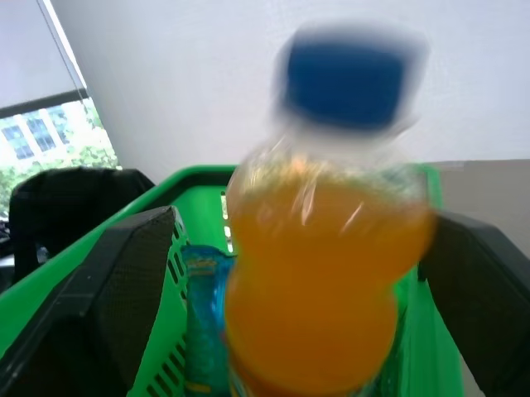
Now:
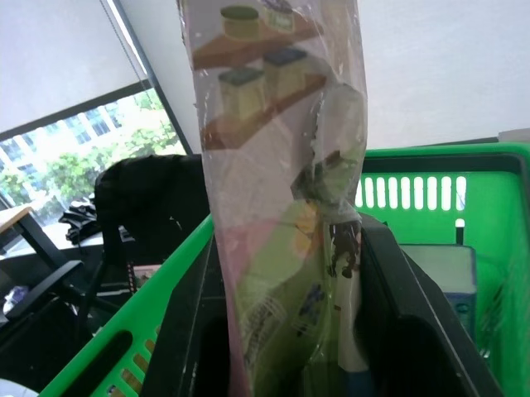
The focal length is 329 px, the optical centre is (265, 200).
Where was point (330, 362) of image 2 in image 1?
moved
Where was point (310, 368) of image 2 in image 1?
moved
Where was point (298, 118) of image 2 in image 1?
moved
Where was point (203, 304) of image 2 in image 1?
on the gripper
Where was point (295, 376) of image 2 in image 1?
moved
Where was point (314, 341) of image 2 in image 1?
moved
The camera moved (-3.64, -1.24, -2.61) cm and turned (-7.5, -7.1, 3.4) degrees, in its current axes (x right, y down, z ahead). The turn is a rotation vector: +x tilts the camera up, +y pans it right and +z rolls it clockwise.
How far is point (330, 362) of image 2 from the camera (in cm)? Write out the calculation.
Same point in image 1: it moved, so can't triangulate
Depth by eye ≈ 6.8 cm
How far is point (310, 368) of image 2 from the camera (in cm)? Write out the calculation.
Same point in image 1: it moved, so can't triangulate
Depth by eye ≈ 7.0 cm
